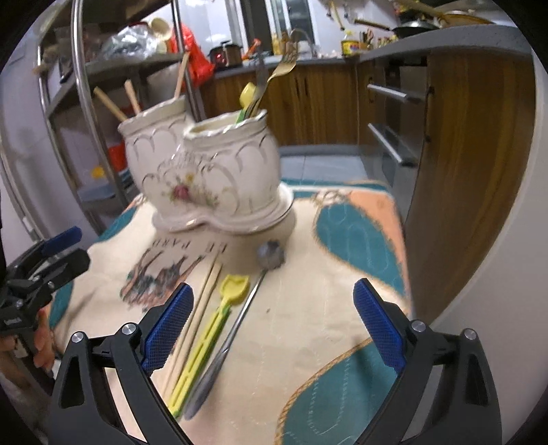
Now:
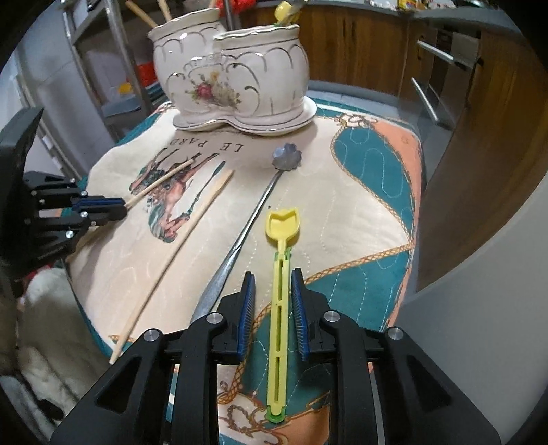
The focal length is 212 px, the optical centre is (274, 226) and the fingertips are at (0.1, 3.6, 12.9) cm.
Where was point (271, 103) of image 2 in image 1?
[250, 202]
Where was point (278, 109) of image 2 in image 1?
[257, 206]
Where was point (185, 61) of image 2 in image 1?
[158, 161]
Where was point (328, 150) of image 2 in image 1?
[311, 237]
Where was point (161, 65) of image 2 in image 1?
[134, 164]
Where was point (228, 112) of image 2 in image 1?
[208, 212]
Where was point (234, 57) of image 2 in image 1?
[208, 158]
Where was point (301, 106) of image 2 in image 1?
[278, 196]
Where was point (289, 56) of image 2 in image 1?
[261, 150]
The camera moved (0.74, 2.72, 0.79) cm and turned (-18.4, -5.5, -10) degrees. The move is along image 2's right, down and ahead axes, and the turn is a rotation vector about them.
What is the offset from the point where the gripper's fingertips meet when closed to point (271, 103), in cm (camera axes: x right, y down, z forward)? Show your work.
Same point in image 1: (250, 202)
Lens distortion: too large to triangulate
Depth ≈ 16.6 cm
Right of the camera ≈ -0.3 cm
Down from the camera ≈ -10.9 cm
Offset = (right, down, depth) - fingertips = (-0.3, -10.9, 16.6) - (0.1, 3.6, 12.9) = (-0.4, -14.5, 3.7) cm
Is that point where the fingertips would close? no
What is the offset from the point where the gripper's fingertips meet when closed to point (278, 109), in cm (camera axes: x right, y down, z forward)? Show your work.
Same point in image 1: (257, 206)
Lens distortion: too large to triangulate
Depth ≈ 17.5 cm
Right of the camera ≈ 0.4 cm
Down from the camera ≈ -10.8 cm
Offset = (right, down, depth) - fingertips = (0.4, -10.8, 17.5) - (0.1, 3.6, 12.9) = (0.3, -14.4, 4.6) cm
Is that point where the fingertips would close? no
